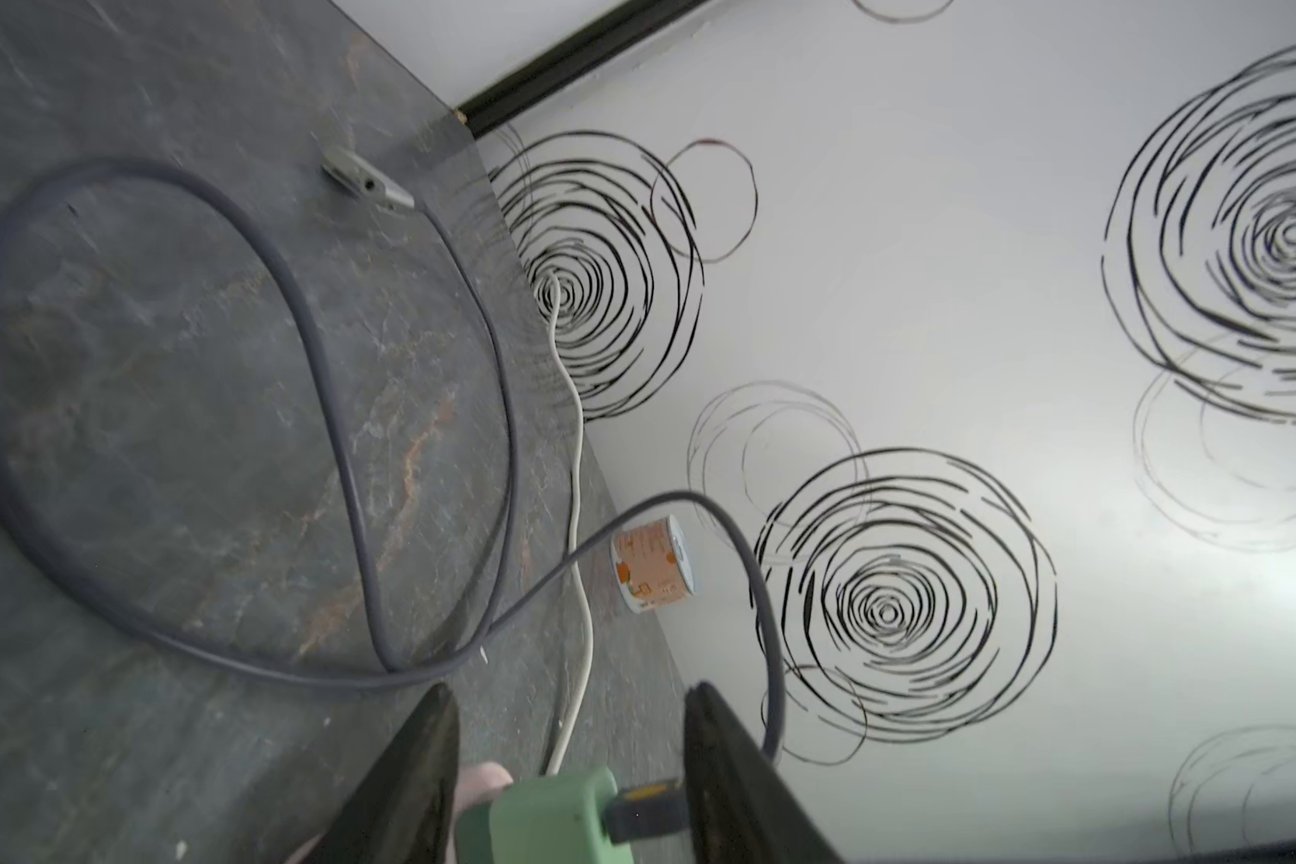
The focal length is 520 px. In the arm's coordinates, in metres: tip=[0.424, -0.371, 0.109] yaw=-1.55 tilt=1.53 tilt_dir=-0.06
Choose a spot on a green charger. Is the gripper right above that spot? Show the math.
Green charger: pixel (551, 814)
Spot straight below the gripper: (180, 819)
Error right in the picture ≈ 0.064 m
Error up in the picture ≈ 0.013 m
Picture right, in the arm's axes = (cos(yaw), sin(yaw)) = (cos(-1.55), sin(-1.55)) = (0.021, -1.000)
Picture up, in the arm's axes = (-sin(yaw), cos(yaw)) = (1.000, 0.021)
Move = error right * picture right + error up * picture up = 0.064 * (0.021, -1.000) + 0.013 * (1.000, 0.021) = (0.014, -0.064) m
Target = tip + move = (0.424, -0.371) + (0.014, -0.064) = (0.438, -0.435) m
Length of the move = sqrt(0.014^2 + (-0.064)^2) = 0.066 m
Lined up (within 0.02 m)? 0.066 >= 0.02, so no
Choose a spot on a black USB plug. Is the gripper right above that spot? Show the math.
Black USB plug: pixel (644, 807)
Spot straight below the gripper: (180, 819)
Error right in the picture ≈ 0.074 m
Error up in the picture ≈ 0.013 m
Picture right, in the arm's axes = (cos(yaw), sin(yaw)) = (cos(-1.55), sin(-1.55)) = (0.021, -1.000)
Picture up, in the arm's axes = (-sin(yaw), cos(yaw)) = (1.000, 0.021)
Move = error right * picture right + error up * picture up = 0.074 * (0.021, -1.000) + 0.013 * (1.000, 0.021) = (0.015, -0.074) m
Target = tip + move = (0.424, -0.371) + (0.015, -0.074) = (0.439, -0.445) m
Length of the move = sqrt(0.015^2 + (-0.074)^2) = 0.076 m
Lined up (within 0.02 m)? 0.076 >= 0.02, so no
